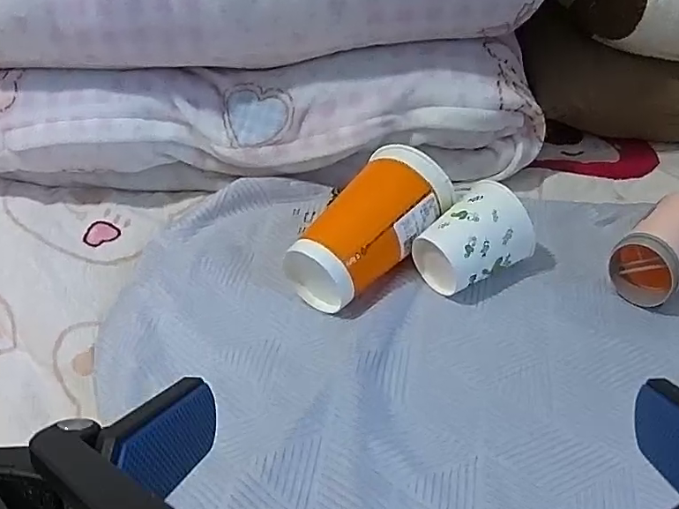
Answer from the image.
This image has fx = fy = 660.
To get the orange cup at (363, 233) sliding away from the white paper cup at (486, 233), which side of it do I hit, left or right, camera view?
right
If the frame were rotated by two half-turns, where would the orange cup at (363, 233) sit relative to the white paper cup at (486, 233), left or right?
left
